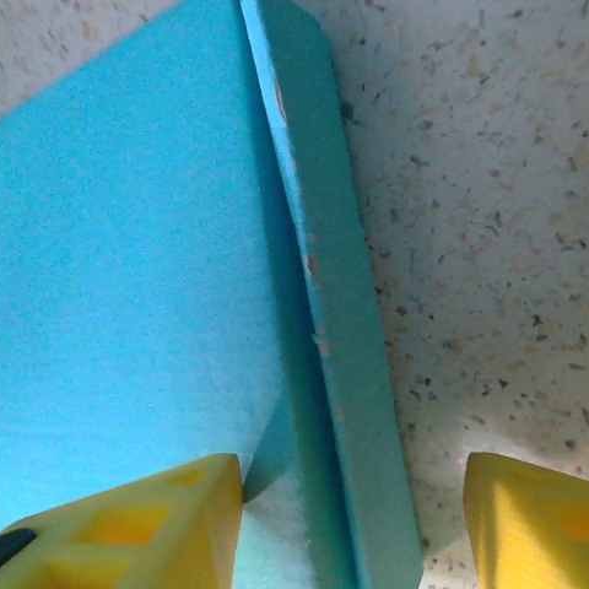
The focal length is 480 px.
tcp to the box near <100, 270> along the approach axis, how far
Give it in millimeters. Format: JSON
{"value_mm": 39}
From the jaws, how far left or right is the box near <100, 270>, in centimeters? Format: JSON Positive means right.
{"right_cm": -6.2}
